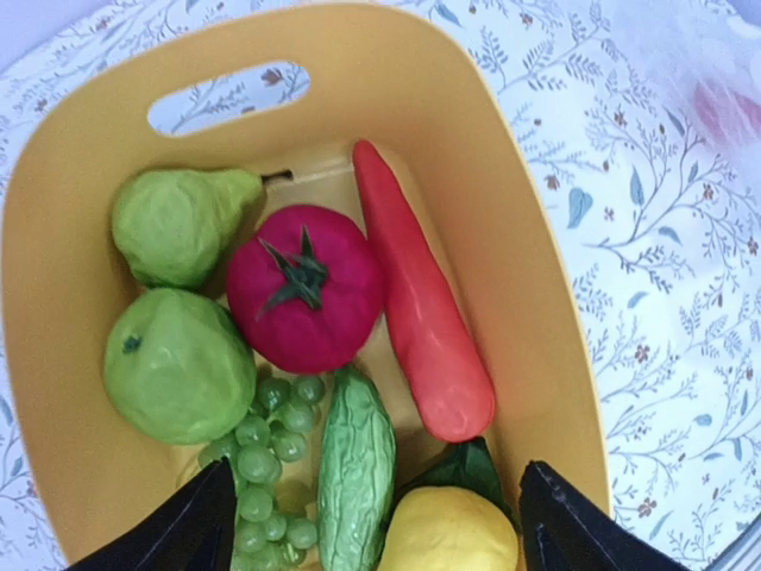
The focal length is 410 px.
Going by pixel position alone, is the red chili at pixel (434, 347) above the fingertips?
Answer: Yes.
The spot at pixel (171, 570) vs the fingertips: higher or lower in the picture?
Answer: In the picture, the spot at pixel (171, 570) appears lower than the fingertips.
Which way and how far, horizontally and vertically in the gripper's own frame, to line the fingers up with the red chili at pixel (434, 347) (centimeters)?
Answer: Go 2.8 cm to the right and 2.8 cm down.
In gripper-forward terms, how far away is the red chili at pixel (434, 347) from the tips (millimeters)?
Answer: It's 102 mm.
